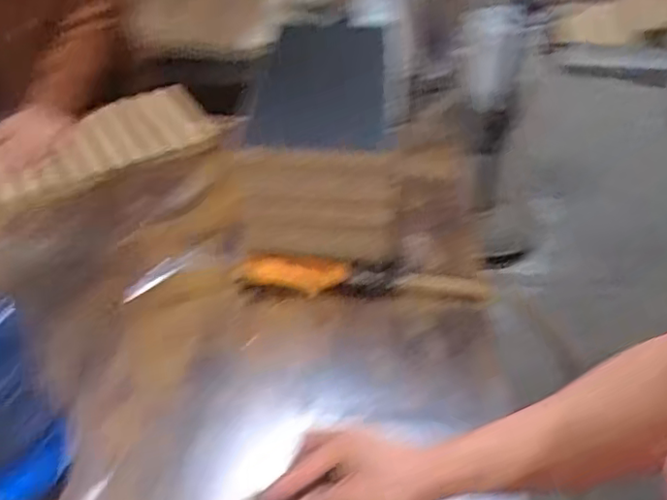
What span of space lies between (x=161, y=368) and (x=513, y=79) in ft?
7.746

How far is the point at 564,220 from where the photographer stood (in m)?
2.179

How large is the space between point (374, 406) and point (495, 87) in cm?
227.4

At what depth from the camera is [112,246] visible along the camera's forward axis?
2.763 ft

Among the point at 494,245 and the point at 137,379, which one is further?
the point at 494,245

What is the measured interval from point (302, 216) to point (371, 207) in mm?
83

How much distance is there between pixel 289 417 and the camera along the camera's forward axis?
0.660 meters

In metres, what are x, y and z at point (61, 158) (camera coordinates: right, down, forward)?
(-0.451, -0.152, 1.048)

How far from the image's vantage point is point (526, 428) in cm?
49.8

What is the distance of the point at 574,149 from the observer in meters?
2.286

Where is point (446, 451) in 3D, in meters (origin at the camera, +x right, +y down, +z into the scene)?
(0.090, 0.161, 0.504)

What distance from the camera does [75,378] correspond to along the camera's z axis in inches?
25.91

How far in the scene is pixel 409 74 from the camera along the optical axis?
2641mm

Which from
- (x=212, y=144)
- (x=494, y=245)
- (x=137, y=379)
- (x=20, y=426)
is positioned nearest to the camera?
(x=20, y=426)

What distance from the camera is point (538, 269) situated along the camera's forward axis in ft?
6.927

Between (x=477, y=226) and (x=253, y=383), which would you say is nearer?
(x=253, y=383)

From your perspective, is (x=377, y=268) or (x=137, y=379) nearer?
(x=137, y=379)

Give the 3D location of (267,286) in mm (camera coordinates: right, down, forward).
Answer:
(-80, 44, 764)

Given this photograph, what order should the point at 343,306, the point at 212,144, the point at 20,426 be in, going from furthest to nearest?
the point at 212,144
the point at 343,306
the point at 20,426

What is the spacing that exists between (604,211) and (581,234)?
0.115 m

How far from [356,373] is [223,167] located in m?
0.454

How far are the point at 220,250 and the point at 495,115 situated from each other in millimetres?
2115

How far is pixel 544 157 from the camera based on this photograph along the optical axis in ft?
7.521
